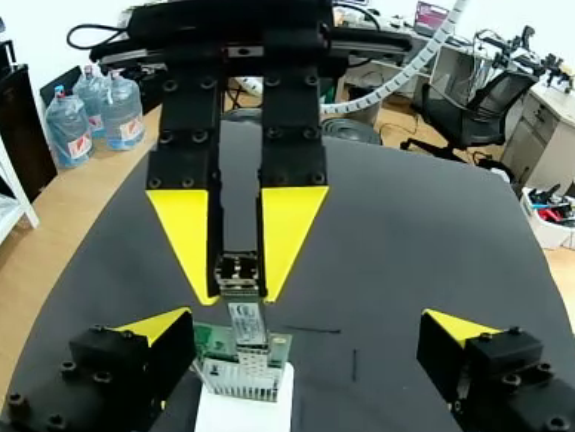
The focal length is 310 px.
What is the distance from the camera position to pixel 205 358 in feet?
0.56

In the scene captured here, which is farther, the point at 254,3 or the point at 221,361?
the point at 221,361

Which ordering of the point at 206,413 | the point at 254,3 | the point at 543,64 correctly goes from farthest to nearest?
the point at 543,64, the point at 206,413, the point at 254,3

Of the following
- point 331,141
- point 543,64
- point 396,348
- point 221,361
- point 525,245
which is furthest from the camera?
point 543,64

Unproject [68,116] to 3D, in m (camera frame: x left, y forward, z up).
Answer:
(1.267, 1.404, 0.545)

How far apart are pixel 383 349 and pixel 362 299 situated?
0.208 ft

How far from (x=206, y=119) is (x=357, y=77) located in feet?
9.01

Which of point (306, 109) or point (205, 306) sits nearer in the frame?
point (306, 109)

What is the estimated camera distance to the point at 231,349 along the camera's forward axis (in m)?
0.16

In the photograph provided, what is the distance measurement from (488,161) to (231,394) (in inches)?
74.31

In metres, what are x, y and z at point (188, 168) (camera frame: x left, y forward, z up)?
(0.037, 0.113, 0.018)

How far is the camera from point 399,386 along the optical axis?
0.26 metres

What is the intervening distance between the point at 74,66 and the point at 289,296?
243.7cm

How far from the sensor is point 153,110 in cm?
216.4

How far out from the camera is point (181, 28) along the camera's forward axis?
10.2 centimetres

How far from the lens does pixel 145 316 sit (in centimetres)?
29.0

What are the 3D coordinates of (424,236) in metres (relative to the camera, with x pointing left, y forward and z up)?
(-0.189, 0.403, -0.030)

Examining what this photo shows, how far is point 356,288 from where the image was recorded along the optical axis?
1.114ft

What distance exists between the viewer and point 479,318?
0.31 metres

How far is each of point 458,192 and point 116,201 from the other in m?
0.55

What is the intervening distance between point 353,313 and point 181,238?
0.25 m

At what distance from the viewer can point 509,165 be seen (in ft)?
5.38

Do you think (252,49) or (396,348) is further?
(396,348)
